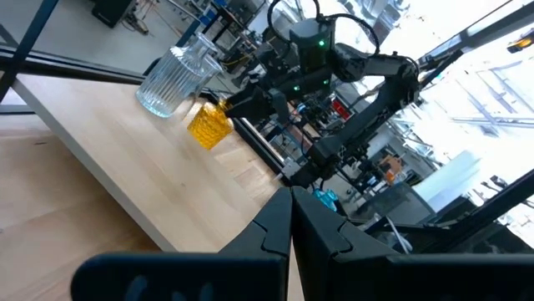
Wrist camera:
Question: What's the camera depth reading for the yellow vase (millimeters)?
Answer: Around 511 mm.

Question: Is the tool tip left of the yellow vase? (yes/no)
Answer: No.

